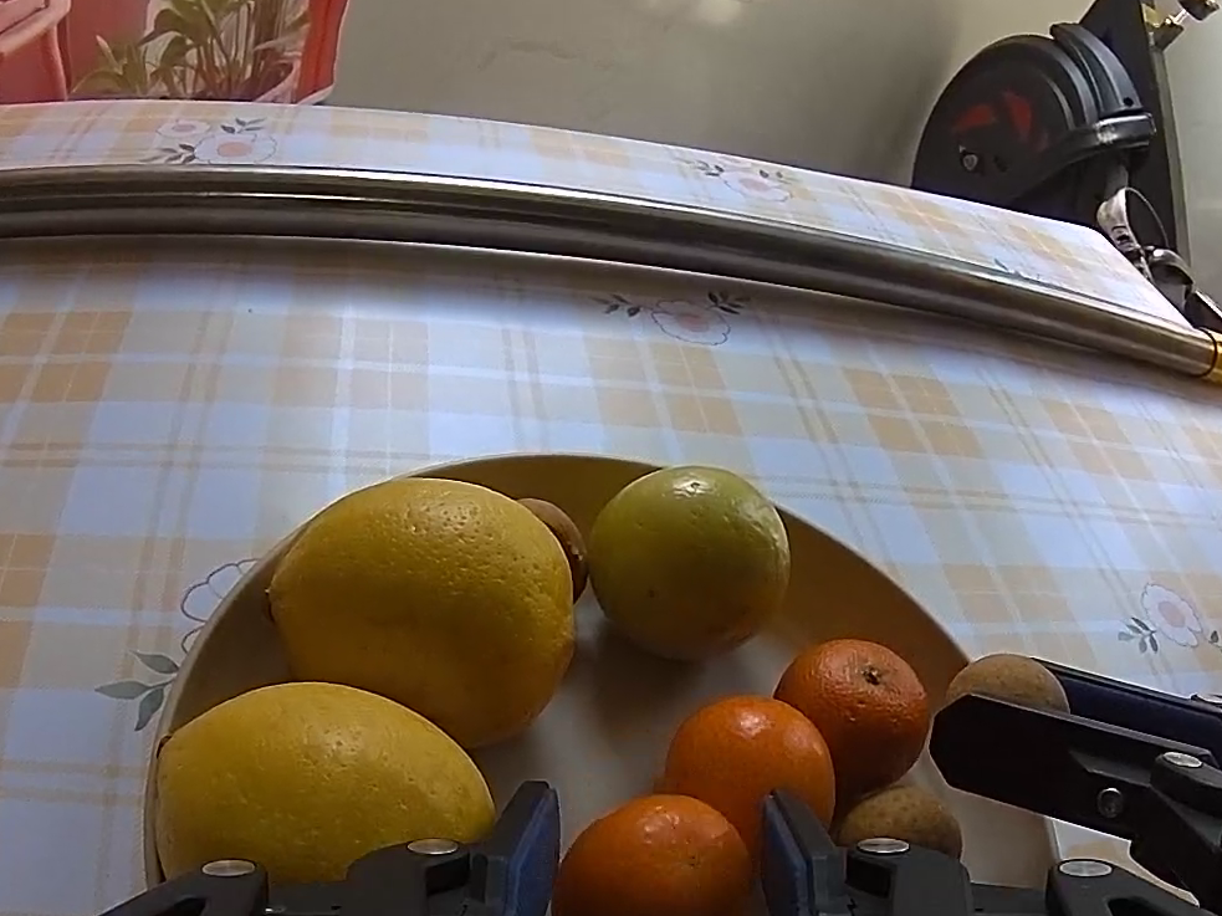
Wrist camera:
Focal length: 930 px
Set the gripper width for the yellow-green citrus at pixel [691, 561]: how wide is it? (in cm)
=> approx. 4.7 cm
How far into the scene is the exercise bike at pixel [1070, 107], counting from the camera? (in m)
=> approx. 1.046 m
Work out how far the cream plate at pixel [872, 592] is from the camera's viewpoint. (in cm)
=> approx. 24.0 cm
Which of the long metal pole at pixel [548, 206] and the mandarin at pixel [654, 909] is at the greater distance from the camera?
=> the long metal pole
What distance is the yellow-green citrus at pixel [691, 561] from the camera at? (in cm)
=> approx. 20.7 cm
